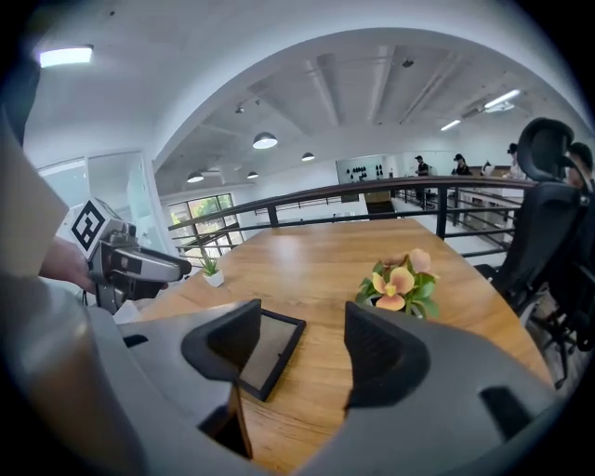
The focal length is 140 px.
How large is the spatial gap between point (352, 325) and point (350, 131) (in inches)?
236.49

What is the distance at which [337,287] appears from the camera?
32.6cm

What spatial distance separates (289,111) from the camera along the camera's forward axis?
3.128 metres

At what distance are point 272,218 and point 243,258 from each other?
0.612 metres

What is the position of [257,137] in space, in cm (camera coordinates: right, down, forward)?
(-82.5, -188.0, 233.8)

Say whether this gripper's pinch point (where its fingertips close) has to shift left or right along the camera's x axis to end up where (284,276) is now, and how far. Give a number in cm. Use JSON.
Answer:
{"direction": "left", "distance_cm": 3.8}

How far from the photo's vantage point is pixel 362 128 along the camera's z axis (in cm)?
412.5

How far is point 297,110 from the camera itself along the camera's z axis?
315.3 centimetres

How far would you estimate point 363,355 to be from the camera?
0.221ft

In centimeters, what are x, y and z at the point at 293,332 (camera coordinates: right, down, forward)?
(-1.2, 17.9, 22.5)

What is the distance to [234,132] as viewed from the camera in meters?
3.276

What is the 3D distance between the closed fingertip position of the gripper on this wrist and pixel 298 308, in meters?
0.212

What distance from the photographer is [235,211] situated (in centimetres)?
124.9

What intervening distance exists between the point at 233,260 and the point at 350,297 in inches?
19.97

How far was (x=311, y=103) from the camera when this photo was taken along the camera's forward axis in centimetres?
295.1

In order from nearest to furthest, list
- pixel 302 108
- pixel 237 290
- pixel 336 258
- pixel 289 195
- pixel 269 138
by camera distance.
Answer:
pixel 237 290, pixel 336 258, pixel 289 195, pixel 269 138, pixel 302 108

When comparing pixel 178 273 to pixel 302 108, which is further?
pixel 302 108

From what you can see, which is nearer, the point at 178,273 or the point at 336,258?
the point at 178,273

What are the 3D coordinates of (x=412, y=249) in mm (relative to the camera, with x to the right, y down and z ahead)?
(383, 53, 401)

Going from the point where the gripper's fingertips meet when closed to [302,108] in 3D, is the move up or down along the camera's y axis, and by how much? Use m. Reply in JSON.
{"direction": "up", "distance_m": 3.537}

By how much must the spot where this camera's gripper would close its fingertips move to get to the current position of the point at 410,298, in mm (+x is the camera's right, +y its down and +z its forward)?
(140, 25, 28)

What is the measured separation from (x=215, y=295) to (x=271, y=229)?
0.668 metres

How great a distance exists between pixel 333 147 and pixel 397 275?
238.91 inches

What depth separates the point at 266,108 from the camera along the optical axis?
2.714 metres

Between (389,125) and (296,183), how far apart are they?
14.173ft

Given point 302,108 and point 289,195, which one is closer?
point 289,195

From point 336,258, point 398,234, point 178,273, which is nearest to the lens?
point 178,273
